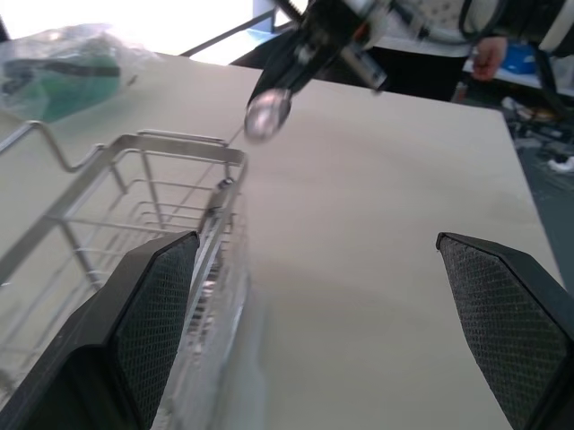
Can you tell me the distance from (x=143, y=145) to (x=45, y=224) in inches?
2.89

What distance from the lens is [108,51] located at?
0.511 meters

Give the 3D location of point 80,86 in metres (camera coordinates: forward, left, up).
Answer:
(0.482, 0.284, 0.180)

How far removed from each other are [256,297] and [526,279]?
24.4 centimetres

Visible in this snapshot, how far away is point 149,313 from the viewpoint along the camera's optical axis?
6.8 cm

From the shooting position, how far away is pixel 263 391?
243 millimetres

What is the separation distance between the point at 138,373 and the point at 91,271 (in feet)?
0.587

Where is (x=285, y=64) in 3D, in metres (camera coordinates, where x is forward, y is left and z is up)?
(0.241, 0.001, 0.105)

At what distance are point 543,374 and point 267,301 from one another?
244mm

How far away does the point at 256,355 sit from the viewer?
0.855 feet

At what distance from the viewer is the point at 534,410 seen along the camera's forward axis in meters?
0.063

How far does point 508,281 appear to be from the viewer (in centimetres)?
7.1

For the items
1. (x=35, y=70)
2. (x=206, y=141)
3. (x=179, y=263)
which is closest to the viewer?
(x=179, y=263)

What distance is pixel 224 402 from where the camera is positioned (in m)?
0.235

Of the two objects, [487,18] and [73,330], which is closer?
[73,330]

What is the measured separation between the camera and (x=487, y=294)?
7.8cm

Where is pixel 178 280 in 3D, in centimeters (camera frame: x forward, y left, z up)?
(8.5, 2.6, -1.5)

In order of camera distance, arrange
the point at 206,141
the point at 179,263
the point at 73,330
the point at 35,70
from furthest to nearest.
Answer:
the point at 35,70 → the point at 206,141 → the point at 179,263 → the point at 73,330

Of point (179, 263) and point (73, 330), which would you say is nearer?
point (73, 330)

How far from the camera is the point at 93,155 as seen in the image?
20.7 centimetres

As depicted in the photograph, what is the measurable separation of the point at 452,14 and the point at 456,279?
24.9 cm

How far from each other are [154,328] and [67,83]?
0.516 metres

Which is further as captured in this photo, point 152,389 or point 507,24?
point 507,24
